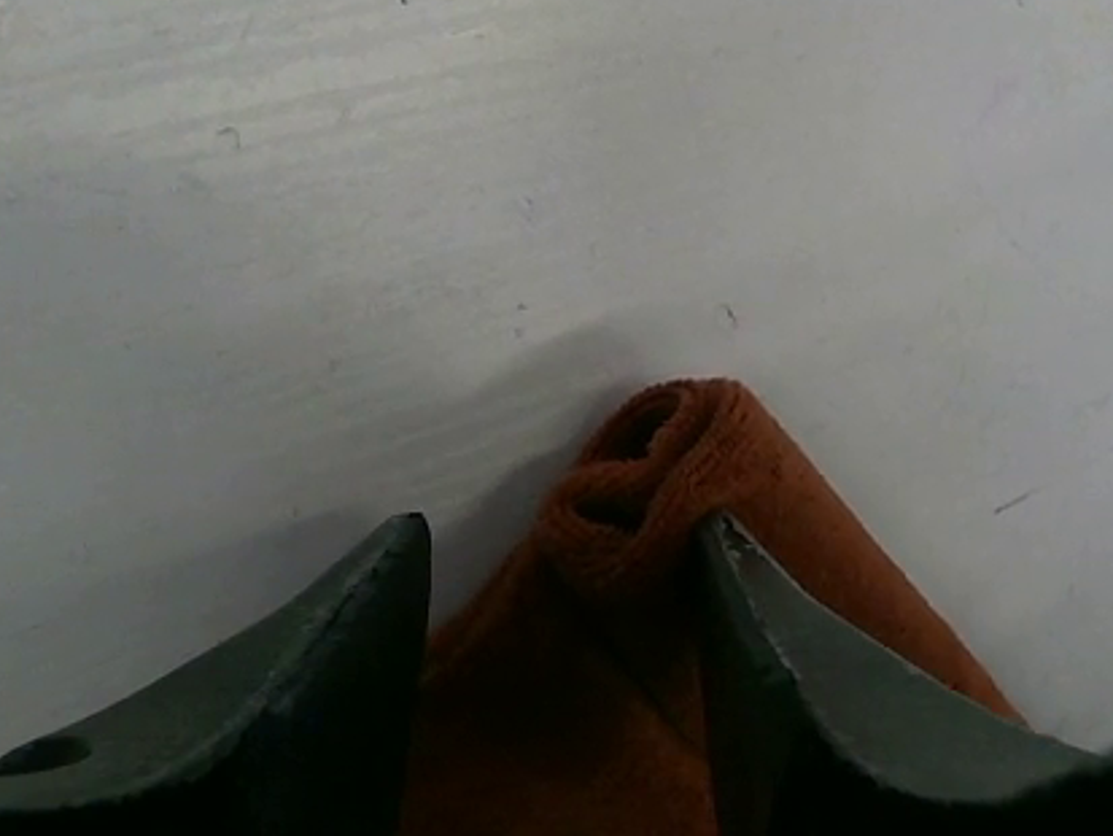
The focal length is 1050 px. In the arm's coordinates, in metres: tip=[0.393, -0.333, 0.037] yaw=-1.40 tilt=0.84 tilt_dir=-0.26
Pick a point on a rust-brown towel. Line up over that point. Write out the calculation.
Rust-brown towel: pixel (658, 454)
Spot straight below the gripper: (507, 493)
Offset right in the picture ≈ 0.020 m
Offset up in the picture ≈ 0.007 m
Picture right, in the arm's axes = (cos(yaw), sin(yaw)) = (cos(-1.40), sin(-1.40)) = (0.170, -0.985)
Picture up, in the arm's axes = (-sin(yaw), cos(yaw)) = (0.985, 0.170)
Move = offset right × picture right + offset up × picture up = 0.020 × (0.170, -0.985) + 0.007 × (0.985, 0.170) = (0.010, -0.019) m
New position = tip + move = (0.393, -0.333) + (0.010, -0.019) = (0.403, -0.352) m
Length of the move = √(0.010² + (-0.019)²) = 0.021 m
Lined up to begin with (within 0.02 m)? 0.021 ≥ 0.02, so no
